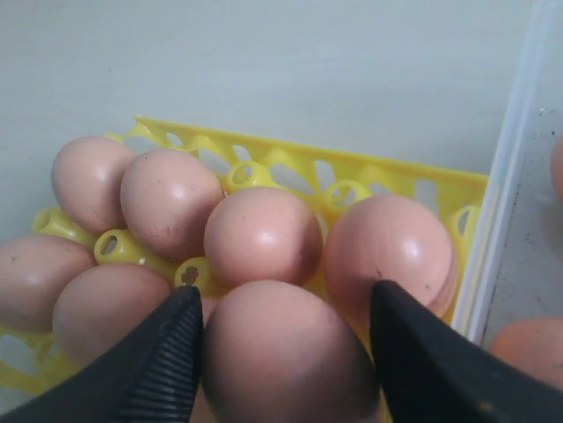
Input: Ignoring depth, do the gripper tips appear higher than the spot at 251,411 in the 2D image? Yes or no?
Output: Yes.
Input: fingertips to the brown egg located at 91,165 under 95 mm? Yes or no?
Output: No.
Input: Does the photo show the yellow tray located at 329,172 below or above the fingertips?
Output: Above.
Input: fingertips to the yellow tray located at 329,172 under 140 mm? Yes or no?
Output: Yes.
